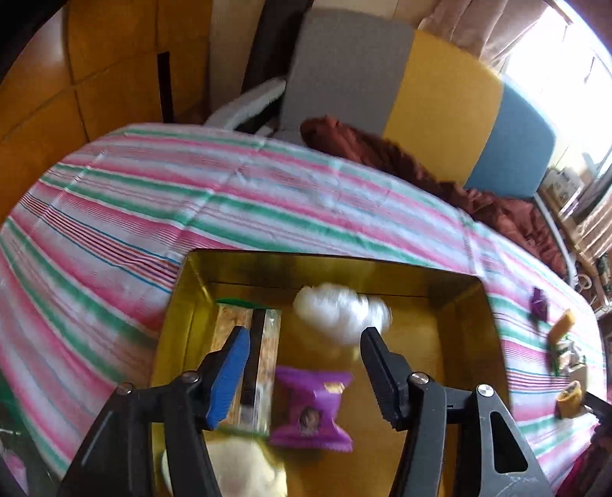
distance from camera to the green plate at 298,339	Not in this picture.
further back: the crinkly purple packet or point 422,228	Point 422,228.
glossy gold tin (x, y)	466,307
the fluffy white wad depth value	0.164 m.
